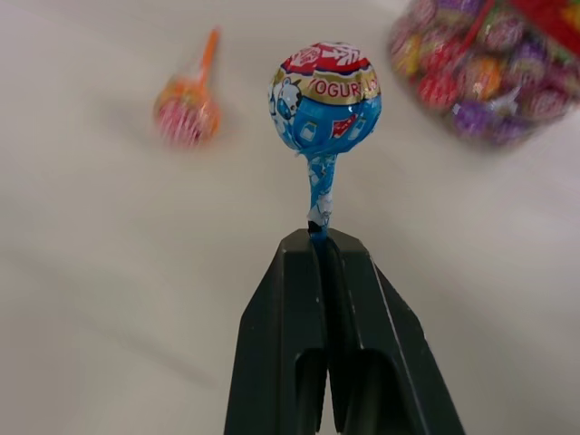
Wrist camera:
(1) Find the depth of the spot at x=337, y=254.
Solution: Its depth is about 7.8cm.
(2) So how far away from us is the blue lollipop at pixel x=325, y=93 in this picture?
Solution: 8.3cm, roughly.
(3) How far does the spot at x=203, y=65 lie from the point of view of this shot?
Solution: Its depth is about 18.9cm.
